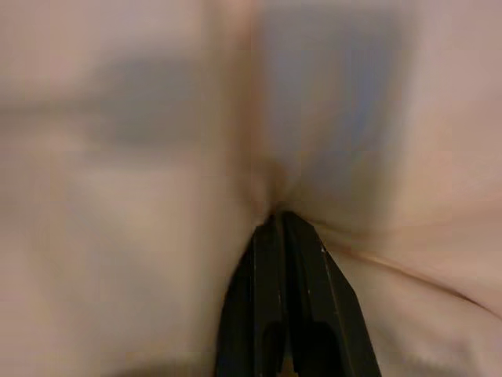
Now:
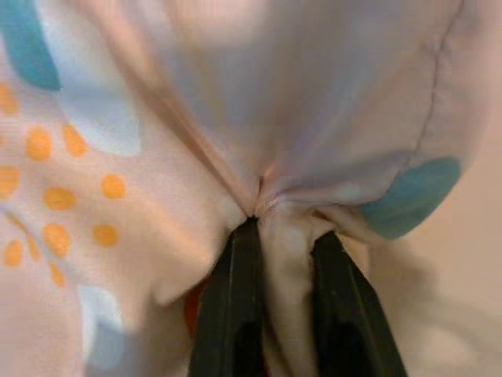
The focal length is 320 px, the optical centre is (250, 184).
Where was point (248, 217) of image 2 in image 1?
moved
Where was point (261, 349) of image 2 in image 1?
on the gripper
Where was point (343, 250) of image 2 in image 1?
on the gripper
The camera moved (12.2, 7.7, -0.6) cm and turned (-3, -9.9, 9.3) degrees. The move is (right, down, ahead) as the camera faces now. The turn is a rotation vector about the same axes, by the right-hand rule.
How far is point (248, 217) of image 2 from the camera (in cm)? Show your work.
Same point in image 1: it moved, so can't triangulate
Depth by eye: about 8.6 cm
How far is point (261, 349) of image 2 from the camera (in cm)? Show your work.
Same point in image 1: it moves with the camera, so can't triangulate
Depth by eye: about 6.4 cm
